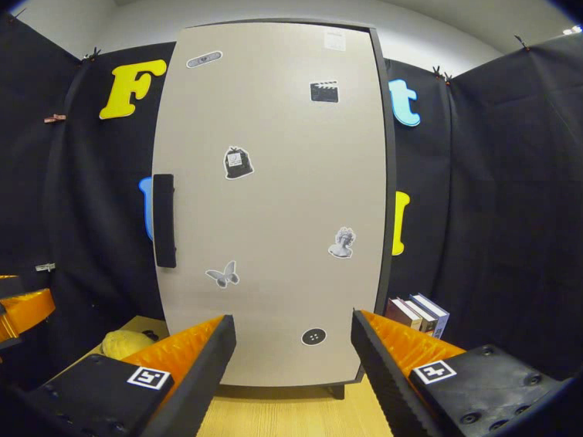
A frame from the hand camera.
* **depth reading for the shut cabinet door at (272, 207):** 0.336 meters
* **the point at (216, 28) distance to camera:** 0.282 meters
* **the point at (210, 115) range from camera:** 0.307 meters
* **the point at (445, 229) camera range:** 1.063 meters
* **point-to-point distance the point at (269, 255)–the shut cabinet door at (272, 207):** 0.077 meters
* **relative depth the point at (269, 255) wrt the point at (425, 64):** -0.639 meters
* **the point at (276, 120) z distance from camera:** 0.322 meters
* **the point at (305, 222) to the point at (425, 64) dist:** 1.392 meters
